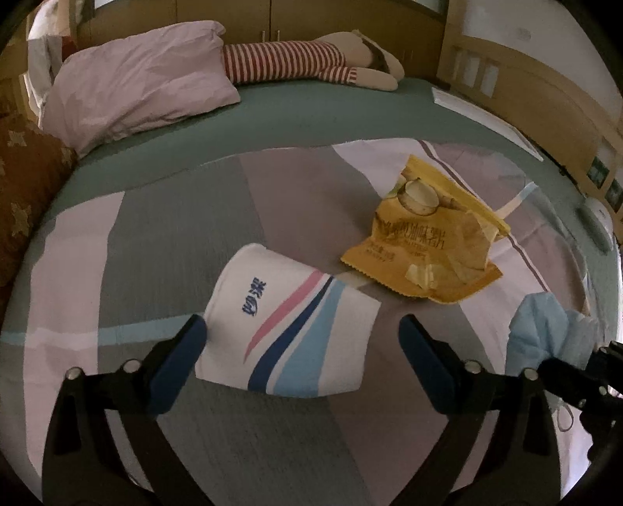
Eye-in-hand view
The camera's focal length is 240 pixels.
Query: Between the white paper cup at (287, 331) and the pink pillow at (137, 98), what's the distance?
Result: Just about 19.6 in.
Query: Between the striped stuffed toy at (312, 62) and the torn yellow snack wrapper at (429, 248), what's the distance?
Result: Just about 27.4 in.
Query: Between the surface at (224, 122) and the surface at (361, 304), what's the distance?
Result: Just about 15.1 in.
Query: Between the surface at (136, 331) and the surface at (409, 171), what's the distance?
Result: Just about 9.3 in.
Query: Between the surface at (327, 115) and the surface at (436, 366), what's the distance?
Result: Just about 17.0 in.
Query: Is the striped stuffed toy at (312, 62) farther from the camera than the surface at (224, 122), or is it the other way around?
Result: Farther: the striped stuffed toy at (312, 62)
